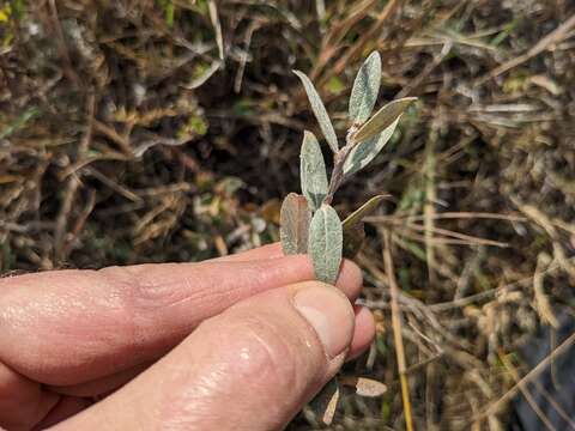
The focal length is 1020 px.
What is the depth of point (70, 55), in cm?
33.2
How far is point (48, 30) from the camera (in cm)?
32.6
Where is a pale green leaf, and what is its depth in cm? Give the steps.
Pixel: (319, 111)
Edges: (298, 71), (337, 150)
Size in pixels = √((337 - 298)² + (150 - 71)²) = 88 px
Real size ≈ 1.9 cm
Distance = focal length × real size / size in pixels = 1020 × 1.9 / 88 = 22.0 cm
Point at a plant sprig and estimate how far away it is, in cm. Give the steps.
Pixel: (320, 192)
Edges: (316, 414), (374, 52)
Size in pixels = √((374 - 316)² + (414 - 52)²) = 367 px
Real size ≈ 8.1 cm
Distance = focal length × real size / size in pixels = 1020 × 8.1 / 367 = 22.5 cm
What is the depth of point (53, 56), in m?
0.33
